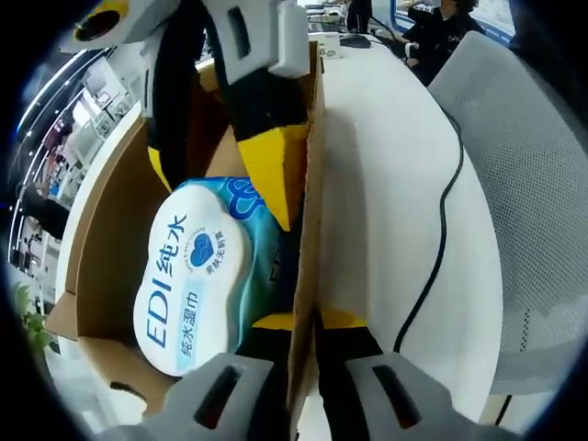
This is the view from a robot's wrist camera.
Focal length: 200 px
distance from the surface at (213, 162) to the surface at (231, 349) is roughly 19 cm
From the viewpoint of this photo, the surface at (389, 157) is 16 cm away.
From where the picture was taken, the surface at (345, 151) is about 17 cm away.
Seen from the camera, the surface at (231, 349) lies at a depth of 7 cm.
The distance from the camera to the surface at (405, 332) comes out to 10 cm.
